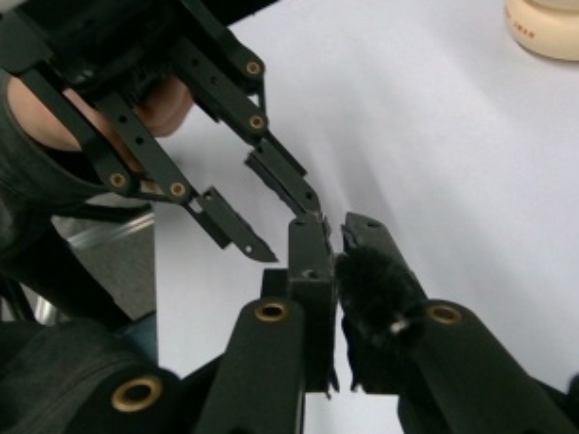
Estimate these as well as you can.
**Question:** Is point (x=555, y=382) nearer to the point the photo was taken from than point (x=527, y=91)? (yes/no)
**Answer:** Yes

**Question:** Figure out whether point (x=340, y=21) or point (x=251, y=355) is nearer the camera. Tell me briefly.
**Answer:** Closer: point (x=251, y=355)

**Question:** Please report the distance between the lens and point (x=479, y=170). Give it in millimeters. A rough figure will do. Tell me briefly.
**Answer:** Roughly 231 mm.

